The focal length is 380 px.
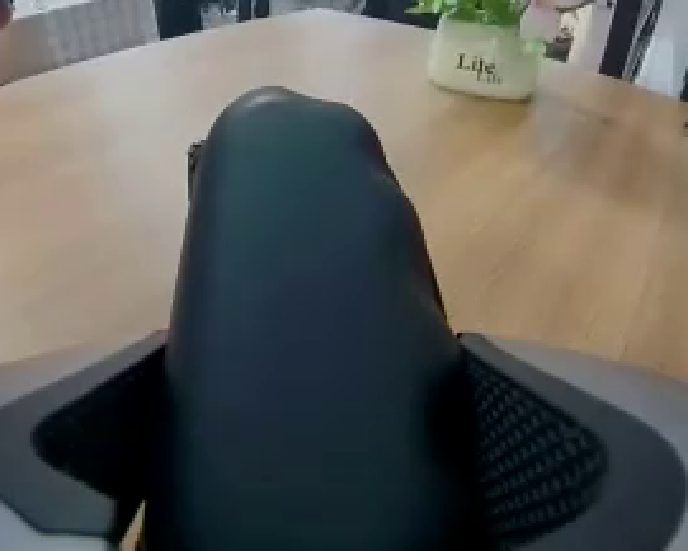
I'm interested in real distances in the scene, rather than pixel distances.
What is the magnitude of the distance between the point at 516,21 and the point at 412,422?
14.55 inches

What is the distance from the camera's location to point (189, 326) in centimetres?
9.2

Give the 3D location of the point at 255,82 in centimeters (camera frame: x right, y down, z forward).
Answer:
(-10.4, -21.9, 39.3)

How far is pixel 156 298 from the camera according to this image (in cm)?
19.0

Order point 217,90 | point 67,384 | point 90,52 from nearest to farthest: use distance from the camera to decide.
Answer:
point 67,384 < point 217,90 < point 90,52

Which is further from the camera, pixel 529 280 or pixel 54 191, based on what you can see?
pixel 54 191

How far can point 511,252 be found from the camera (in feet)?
0.711

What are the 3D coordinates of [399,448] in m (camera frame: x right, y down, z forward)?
(0.011, 0.036, 0.080)

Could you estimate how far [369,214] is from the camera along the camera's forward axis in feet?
0.333

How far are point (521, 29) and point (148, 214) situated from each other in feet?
1.044

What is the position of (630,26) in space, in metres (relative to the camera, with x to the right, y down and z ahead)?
(0.456, -0.341, 0.425)

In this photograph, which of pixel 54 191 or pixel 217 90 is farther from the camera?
pixel 217 90

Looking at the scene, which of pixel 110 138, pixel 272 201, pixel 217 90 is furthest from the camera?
pixel 217 90

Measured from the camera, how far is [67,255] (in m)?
0.203

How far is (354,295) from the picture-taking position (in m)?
0.092

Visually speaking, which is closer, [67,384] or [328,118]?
[67,384]

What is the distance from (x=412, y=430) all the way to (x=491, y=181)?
225 mm

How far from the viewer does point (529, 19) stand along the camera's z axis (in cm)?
24.6

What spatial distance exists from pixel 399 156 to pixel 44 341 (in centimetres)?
26.1

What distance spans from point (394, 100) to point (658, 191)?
0.255 meters

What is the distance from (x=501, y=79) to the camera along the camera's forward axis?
34.1cm

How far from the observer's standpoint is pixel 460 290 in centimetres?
20.0

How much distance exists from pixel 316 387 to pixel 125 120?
0.367 metres
